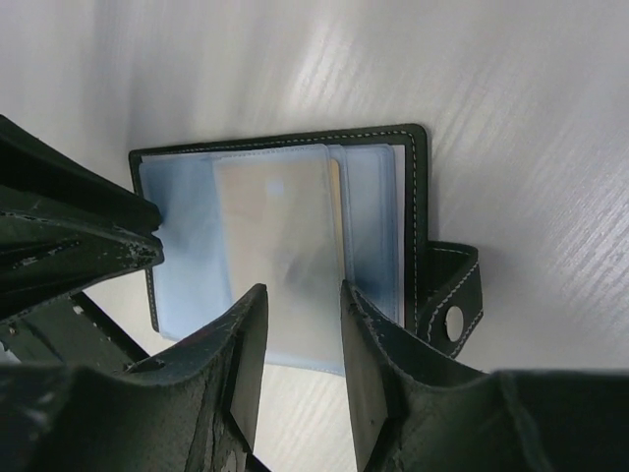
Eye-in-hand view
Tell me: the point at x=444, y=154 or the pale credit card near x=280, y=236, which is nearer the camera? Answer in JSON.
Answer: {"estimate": "point at x=444, y=154"}
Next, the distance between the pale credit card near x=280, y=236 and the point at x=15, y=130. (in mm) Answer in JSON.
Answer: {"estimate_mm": 119}
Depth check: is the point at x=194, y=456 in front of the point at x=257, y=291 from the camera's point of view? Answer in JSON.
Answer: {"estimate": true}
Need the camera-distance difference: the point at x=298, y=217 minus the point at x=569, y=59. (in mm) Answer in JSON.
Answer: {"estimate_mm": 45}
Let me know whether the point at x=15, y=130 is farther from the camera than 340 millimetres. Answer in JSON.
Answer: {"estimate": false}
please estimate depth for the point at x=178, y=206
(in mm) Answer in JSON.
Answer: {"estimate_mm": 186}
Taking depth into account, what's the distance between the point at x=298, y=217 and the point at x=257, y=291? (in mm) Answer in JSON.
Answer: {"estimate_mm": 35}
